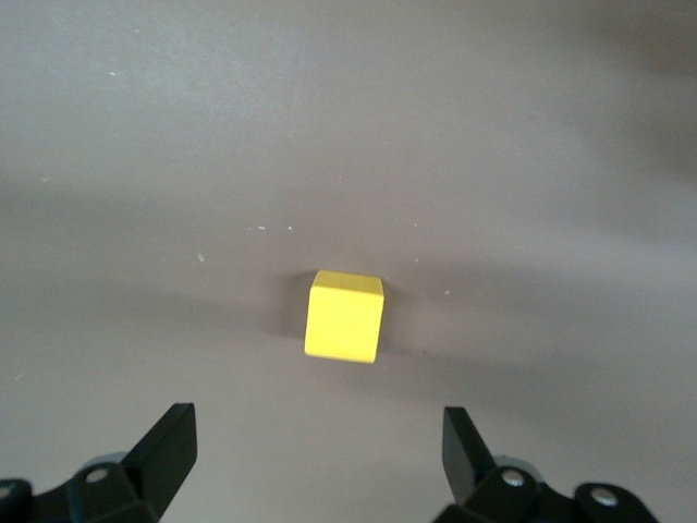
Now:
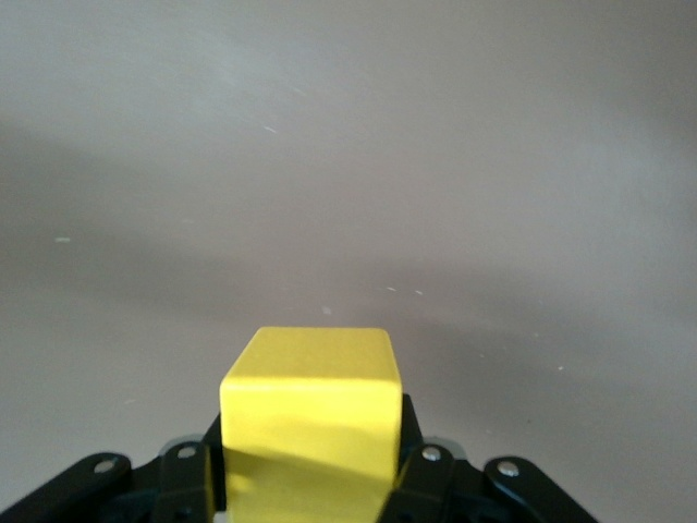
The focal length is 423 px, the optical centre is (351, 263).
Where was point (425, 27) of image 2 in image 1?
out of view
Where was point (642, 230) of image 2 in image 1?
[505, 136]
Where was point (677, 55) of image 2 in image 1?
out of view
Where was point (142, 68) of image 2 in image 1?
out of view
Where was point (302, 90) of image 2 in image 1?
[132, 28]
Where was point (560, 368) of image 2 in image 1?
[446, 293]
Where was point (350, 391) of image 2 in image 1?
moved
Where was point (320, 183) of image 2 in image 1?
[169, 124]
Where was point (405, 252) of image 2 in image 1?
[267, 187]
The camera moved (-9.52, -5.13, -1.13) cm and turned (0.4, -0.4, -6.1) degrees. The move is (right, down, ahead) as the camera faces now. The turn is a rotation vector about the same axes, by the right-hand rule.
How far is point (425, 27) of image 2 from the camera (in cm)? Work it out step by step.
Match in image 1: out of view, so can't triangulate
Estimated depth ~ 28.7 cm
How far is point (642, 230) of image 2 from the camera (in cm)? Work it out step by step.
Match in image 1: (505, 136)
Lens distortion: small
Without the rotation = (505, 136) rotated by (-0.4, 0.4, 6.1) degrees = (521, 156)
Disparity in x = 521 - 642 = -121 px
Pixels from centre = 521 - 351 = 170 px
Depth = (focal length * move right - pixels from centre * move ahead) / disparity = (423 * (-9.52) - 170 * (-1.13)) / (-121) = (-4026.96 - (-192.1)) / (-121) = -3834.86 / (-121) = 31.7 cm
